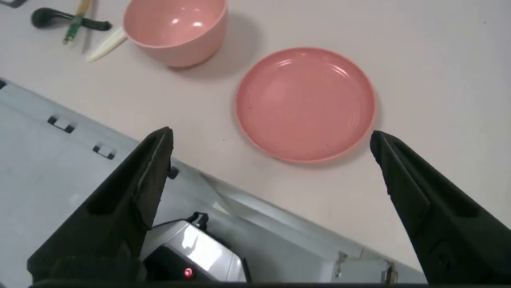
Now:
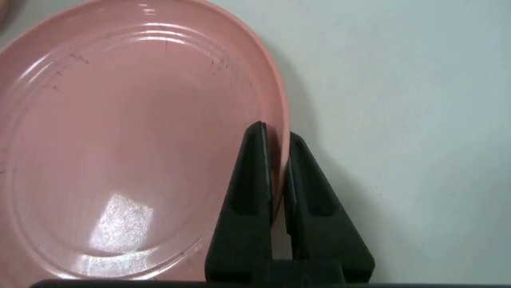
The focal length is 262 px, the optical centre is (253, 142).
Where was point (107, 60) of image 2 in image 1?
[286, 72]
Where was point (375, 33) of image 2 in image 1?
[402, 75]
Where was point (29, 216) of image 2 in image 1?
[261, 126]
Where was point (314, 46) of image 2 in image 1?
[377, 77]
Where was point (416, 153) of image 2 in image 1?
[418, 119]
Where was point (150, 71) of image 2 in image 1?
[306, 79]
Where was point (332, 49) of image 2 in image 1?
[384, 79]
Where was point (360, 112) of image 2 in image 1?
[396, 103]
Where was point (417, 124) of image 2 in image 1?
[418, 109]
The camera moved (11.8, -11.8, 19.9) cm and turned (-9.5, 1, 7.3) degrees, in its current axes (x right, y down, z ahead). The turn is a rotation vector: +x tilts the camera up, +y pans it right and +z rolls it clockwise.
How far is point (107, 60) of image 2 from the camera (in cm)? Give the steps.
Match in image 1: (286, 72)
Lens distortion: small
With the camera's turn undone = (286, 72) rotated by (9.5, -1, -7.3) degrees = (271, 19)
Shift in x = 271 − 107 = 164 px
Pixels from centre = 271 − 253 = 18 px
Depth = (focal length × move right − pixels from centre × move ahead) / shift = (262 × 11.8 − 18 × 19.9) / 164 = (3091.6 − 358.2) / 164 = 2733.4 / 164 = 16.7 cm
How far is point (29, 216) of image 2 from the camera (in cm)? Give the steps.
Match in image 1: (261, 126)
Lens distortion: small
With the camera's turn undone = (261, 126) rotated by (9.5, -1, -7.3) degrees = (252, 81)
Shift in x = 252 − 29 = 223 px
Pixels from centre = 252 − 253 = -1 px
Depth = (focal length × move right − pixels from centre × move ahead) / shift = (262 × 11.8 − (-1) × 19.9) / 223 = (3091.6 − (-19.9)) / 223 = 3111.5 / 223 = 14.0 cm
